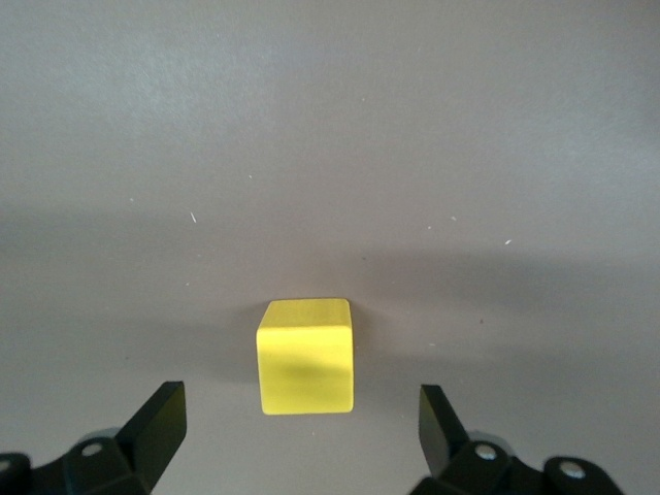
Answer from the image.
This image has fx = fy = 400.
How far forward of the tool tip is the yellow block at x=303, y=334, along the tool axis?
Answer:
~41 millimeters.
